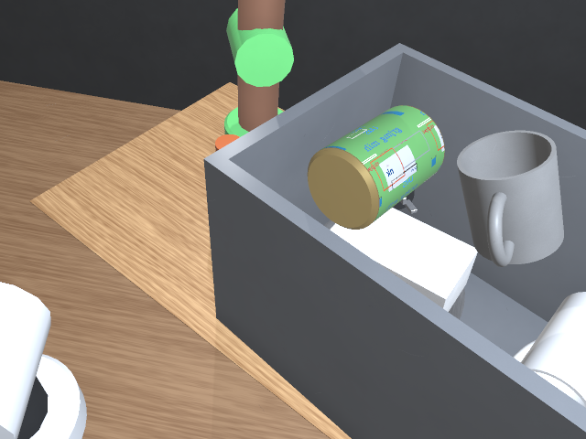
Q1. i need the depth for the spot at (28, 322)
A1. 40.3 cm

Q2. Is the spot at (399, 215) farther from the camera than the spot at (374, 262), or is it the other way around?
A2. The spot at (399, 215)

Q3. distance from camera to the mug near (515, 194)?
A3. 38.7 cm

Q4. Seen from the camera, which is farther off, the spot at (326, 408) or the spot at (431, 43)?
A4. The spot at (431, 43)

